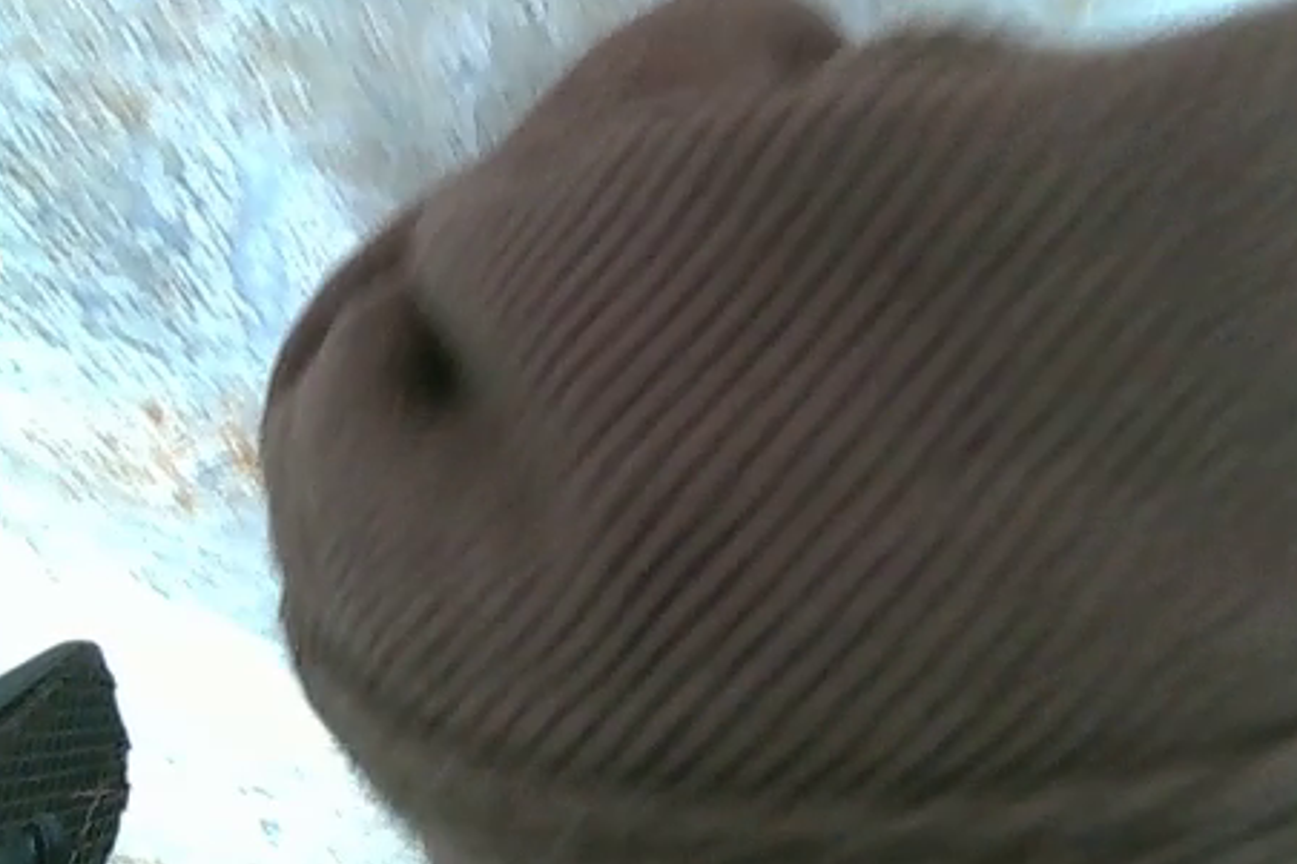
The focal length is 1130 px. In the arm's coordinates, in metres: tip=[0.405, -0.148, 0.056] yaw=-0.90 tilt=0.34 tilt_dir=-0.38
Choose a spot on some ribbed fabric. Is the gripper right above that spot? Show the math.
Ribbed fabric: at (911, 509)
Going straight down, the gripper lands at: (660, 699)
Offset right in the picture ≈ 0.011 m
Offset up in the picture ≈ 0.026 m
Picture right, in the arm's axes = (cos(yaw), sin(yaw)) = (cos(-0.90), sin(-0.90)) = (0.622, -0.783)
Picture up, in the arm's axes = (-sin(yaw), cos(yaw)) = (0.783, 0.622)
Move = offset right × picture right + offset up × picture up = 0.011 × (0.622, -0.783) + 0.026 × (0.783, 0.622) = (0.027, 0.008) m
Goal = tip + move = (0.405, -0.148) + (0.027, 0.008) = (0.432, -0.140) m
Length of the move = √(0.027² + 0.008²) = 0.028 m
Lined up (within 0.02 m)? 0.028 ≥ 0.02, so no
